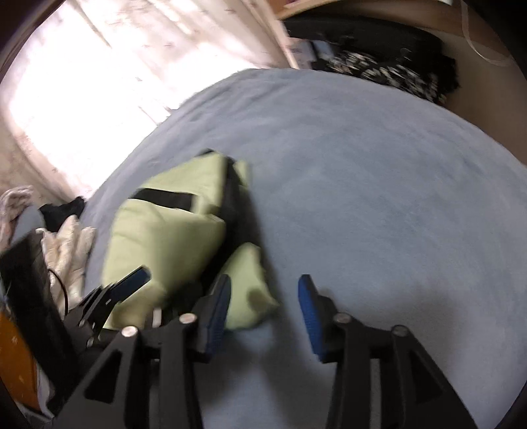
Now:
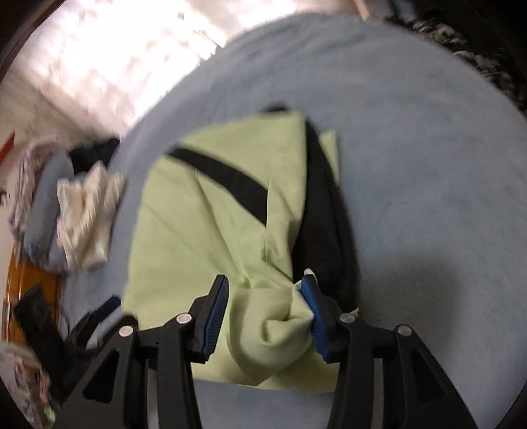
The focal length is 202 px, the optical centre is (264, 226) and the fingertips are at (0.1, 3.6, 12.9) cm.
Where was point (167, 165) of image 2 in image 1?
[132, 203]
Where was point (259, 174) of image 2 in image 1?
[195, 191]
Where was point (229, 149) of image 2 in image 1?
[175, 183]
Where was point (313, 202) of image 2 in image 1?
[229, 200]
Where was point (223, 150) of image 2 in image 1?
[171, 185]
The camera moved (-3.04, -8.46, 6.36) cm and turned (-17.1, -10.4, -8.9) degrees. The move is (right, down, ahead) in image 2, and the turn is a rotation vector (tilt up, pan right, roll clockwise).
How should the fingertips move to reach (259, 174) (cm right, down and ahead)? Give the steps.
Same point in image 1: (195, 191)
Lens distortion: small
Without the rotation = (195, 191) rotated by (17.1, 10.4, 8.9) degrees = (240, 118)
Shift in y = 118 - 174 = -56 px
Pixels from centre = 118 - 226 = -108 px
Depth = (focal length · move down - pixels from centre · move ahead) / shift = (202 · (-8.46) - (-108) · 6.36) / (-56) = (-1708.92 - (-686.88)) / (-56) = -1022.04 / (-56) = 18.3 cm
Right of the camera = (x - centre x) · depth / focal length = (259 - 264) · 18.3 / 202 = -0.5 cm
Down from the camera = (y - centre y) · depth / focal length = (174 - 226) · 18.3 / 202 = -4.7 cm
Offset = (right, down, depth) - fingertips = (-0.5, -4.7, 18.3) - (0.1, 3.6, 12.9) = (-0.6, -8.3, 5.4) cm
If I closed now, would that point be between the fingertips? no
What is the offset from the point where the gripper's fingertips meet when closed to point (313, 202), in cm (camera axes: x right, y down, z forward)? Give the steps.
Same point in image 1: (229, 200)
Lens distortion: small
Without the rotation = (229, 200) rotated by (17.1, 10.4, 8.9) degrees = (274, 132)
Shift in y = 132 - 202 = -70 px
Pixels from centre = 132 - 226 = -94 px
Depth = (focal length · move down - pixels from centre · move ahead) / shift = (202 · (-8.46) - (-94) · 6.36) / (-70) = (-1708.92 - (-597.84)) / (-70) = -1111.08 / (-70) = 15.9 cm
Right of the camera = (x - centre x) · depth / focal length = (313 - 264) · 15.9 / 202 = 3.9 cm
Down from the camera = (y - centre y) · depth / focal length = (202 - 226) · 15.9 / 202 = -1.9 cm
Offset = (right, down, depth) - fingertips = (3.9, -1.9, 15.9) - (0.1, 3.6, 12.9) = (3.8, -5.5, 3.0) cm
If I closed now, would that point be between the fingertips? no
